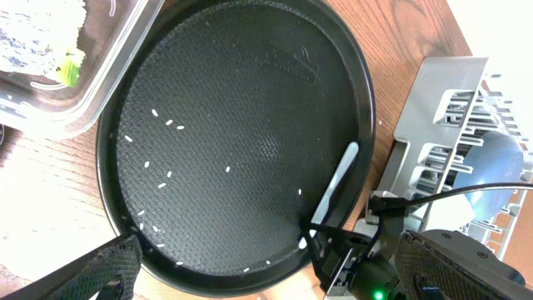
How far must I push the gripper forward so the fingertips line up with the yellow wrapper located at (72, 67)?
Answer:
That'd be 0.119 m.
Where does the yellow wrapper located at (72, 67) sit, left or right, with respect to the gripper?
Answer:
Pretty sure it's left.
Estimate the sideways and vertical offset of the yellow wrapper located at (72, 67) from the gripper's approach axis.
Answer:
The gripper should go 0.135 m left and 0.042 m up.
